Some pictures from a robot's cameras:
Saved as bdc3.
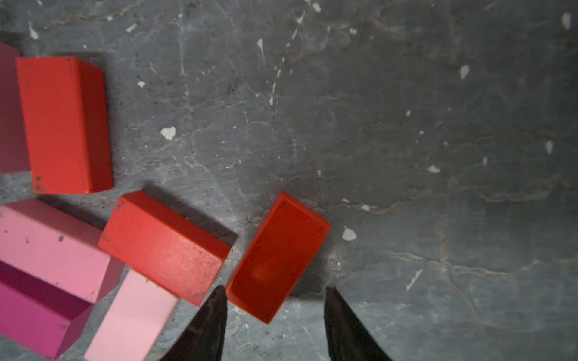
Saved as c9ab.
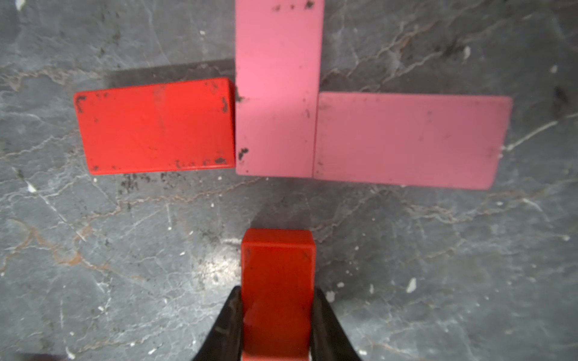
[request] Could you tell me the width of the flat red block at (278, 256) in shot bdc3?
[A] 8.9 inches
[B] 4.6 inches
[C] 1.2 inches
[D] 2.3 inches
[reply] [C]
